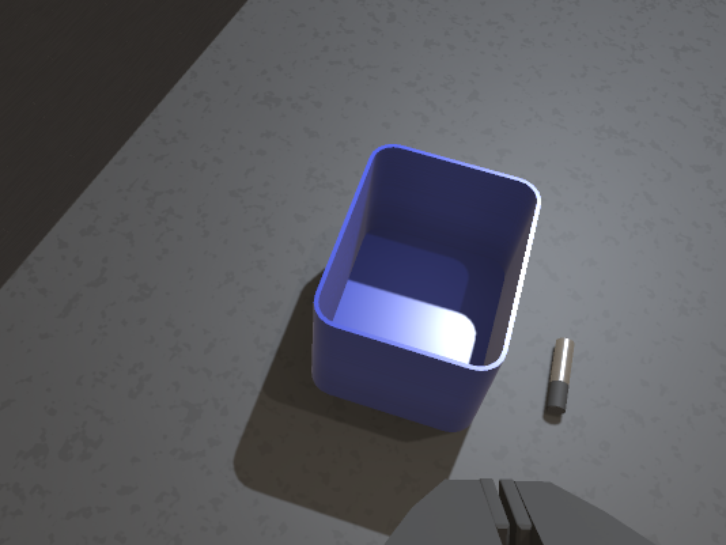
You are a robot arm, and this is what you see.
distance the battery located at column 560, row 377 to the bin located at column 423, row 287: 3.7 inches.
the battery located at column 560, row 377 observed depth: 17.4 inches.
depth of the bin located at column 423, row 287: 18.7 inches.
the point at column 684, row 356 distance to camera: 18.4 inches.
